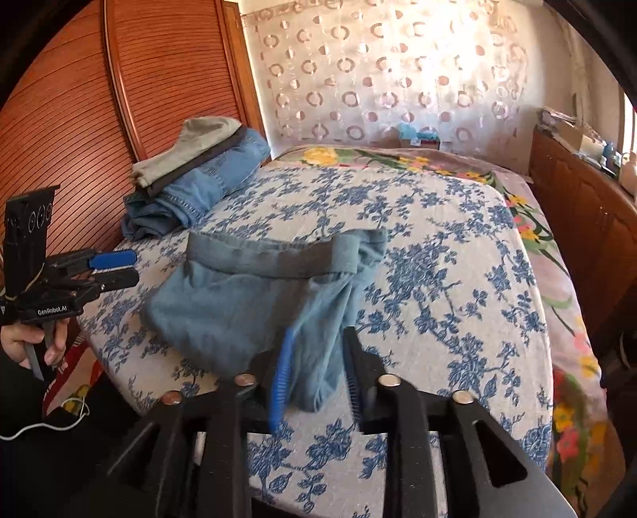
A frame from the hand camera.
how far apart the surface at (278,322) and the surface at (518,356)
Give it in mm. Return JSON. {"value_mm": 199}
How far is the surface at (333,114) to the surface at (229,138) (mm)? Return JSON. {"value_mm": 1841}
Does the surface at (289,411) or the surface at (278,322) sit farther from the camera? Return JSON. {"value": "surface at (278,322)"}
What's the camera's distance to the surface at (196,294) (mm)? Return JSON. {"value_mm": 212}
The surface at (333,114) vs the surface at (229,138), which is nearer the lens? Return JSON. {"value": "surface at (229,138)"}
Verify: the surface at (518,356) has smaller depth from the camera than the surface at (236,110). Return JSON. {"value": true}
